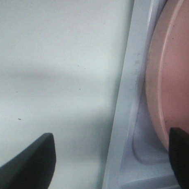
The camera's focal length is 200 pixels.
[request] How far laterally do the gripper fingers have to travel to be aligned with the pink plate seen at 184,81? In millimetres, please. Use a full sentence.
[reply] I need to move sideways to line up with the pink plate seen at 184,81, and the move is 71 mm right.
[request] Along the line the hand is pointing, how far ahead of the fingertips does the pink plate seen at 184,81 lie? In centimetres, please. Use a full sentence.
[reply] Along the tool axis, the pink plate seen at 184,81 sits beyond the tool tip by 8.0 cm.
